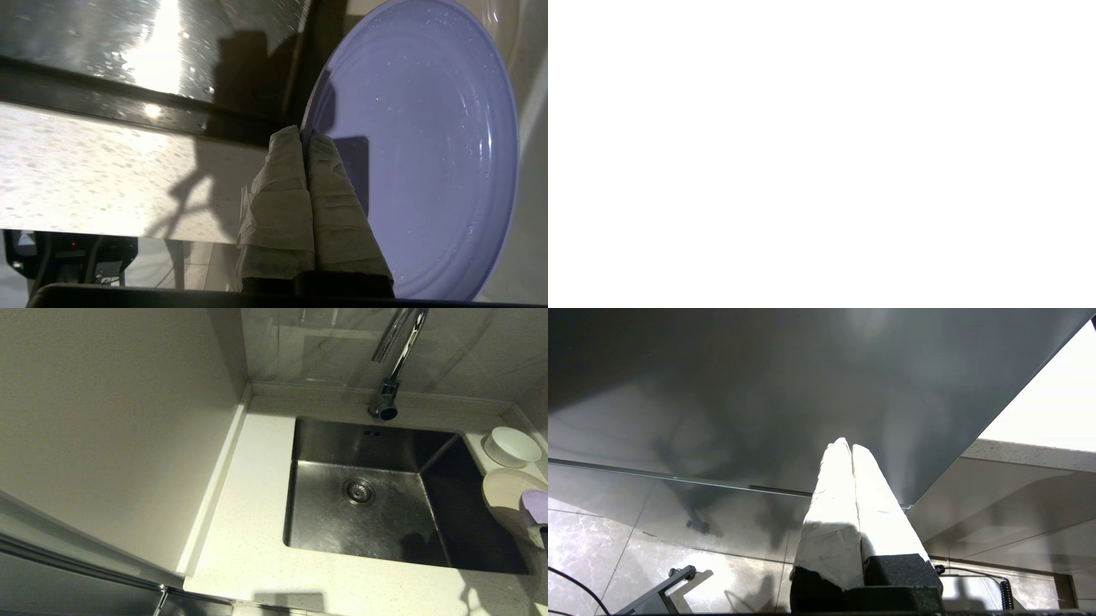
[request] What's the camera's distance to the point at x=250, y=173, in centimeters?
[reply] I'd estimate 25.6 centimeters.
